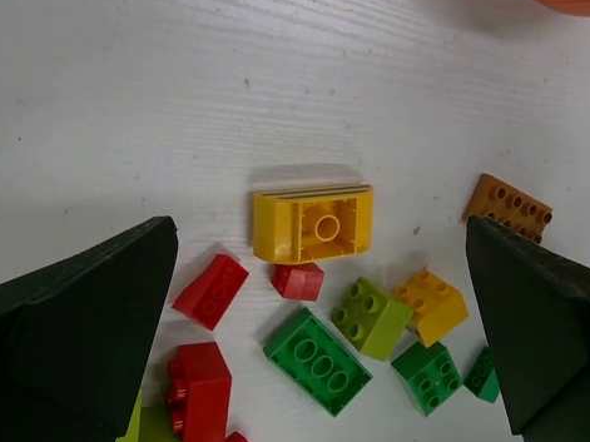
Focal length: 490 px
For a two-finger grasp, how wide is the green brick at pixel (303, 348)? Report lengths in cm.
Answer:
3.1 cm.
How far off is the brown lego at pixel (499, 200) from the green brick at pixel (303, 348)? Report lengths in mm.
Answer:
144 mm.
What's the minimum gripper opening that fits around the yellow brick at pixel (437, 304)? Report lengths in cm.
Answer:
2.8 cm.
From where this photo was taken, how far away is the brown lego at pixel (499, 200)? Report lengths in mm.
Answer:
297 mm.
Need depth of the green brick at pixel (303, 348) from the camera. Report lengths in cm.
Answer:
26.3 cm.
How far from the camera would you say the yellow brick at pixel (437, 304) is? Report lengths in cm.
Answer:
26.8 cm.
